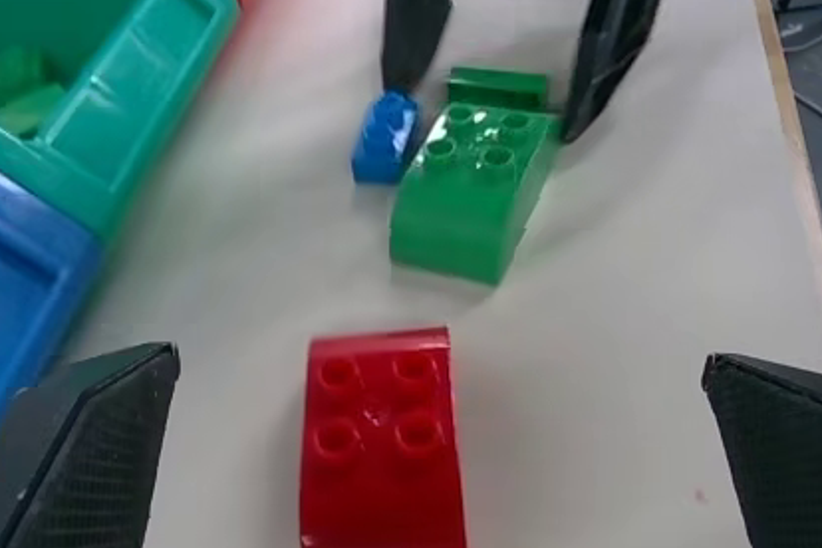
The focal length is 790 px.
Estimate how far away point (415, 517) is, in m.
0.15
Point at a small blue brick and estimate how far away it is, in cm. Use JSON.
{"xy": [384, 145], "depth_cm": 23.8}
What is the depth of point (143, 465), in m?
0.09
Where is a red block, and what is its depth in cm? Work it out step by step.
Position in the image: (380, 481)
Opposite edges: (300, 474), (457, 461)
Apparent size = √((457 − 300)² + (474 − 461)²) = 158 px
True size ≈ 3.1 cm
Distance = focal length × true size / apparent size = 790 × 3.1 / 158 = 15.5 cm
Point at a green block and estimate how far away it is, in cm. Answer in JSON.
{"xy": [473, 183], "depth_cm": 20.8}
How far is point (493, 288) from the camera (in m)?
0.21
